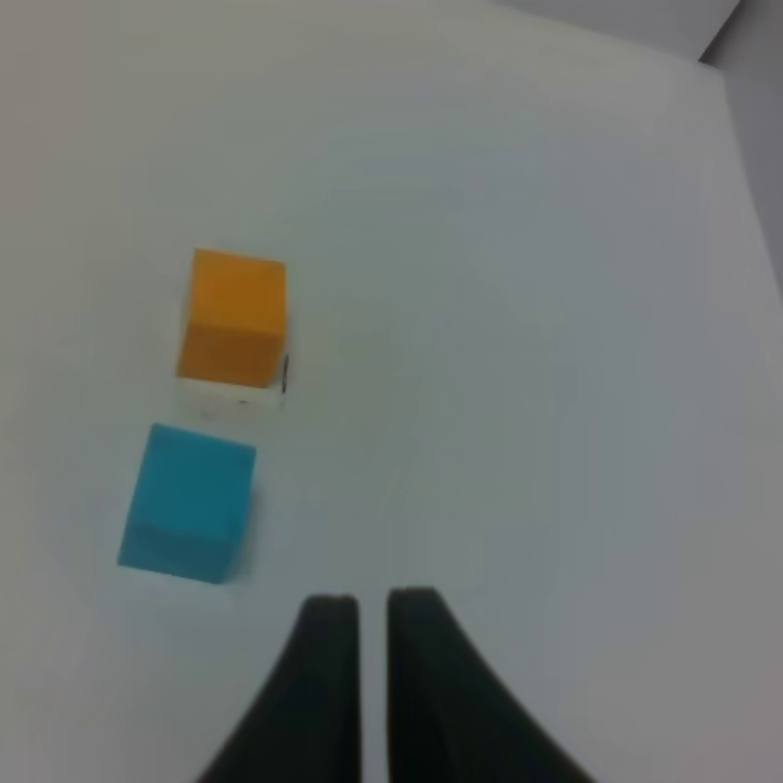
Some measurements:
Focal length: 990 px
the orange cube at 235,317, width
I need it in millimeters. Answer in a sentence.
For the orange cube at 235,317, the width is 42 mm.
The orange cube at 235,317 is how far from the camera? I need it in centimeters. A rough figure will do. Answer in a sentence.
The distance between the lens and the orange cube at 235,317 is 41 cm.
